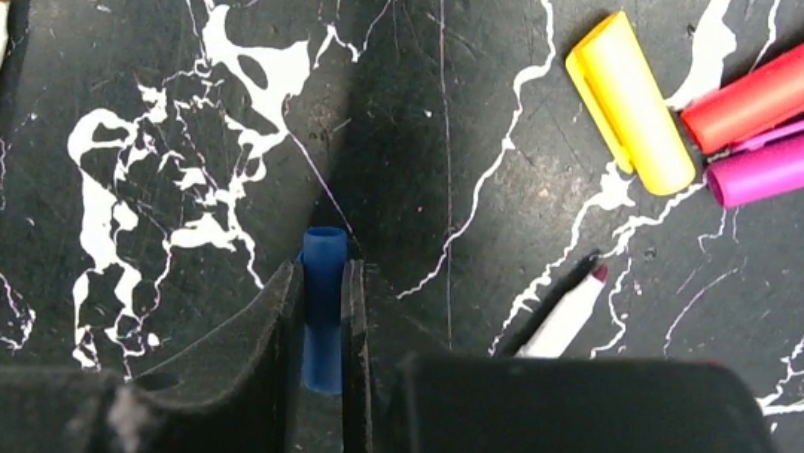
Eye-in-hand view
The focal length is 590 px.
Grasp planning: width of the yellow cap at pixel [606, 66]? Tell me briefly. The yellow cap at pixel [606, 66] measures 0.014 m across.
How far does the yellow cap at pixel [606, 66] lie from the point of view of this shot? Answer in a sentence. Relative to the camera, the yellow cap at pixel [606, 66] sits at a depth of 0.122 m.
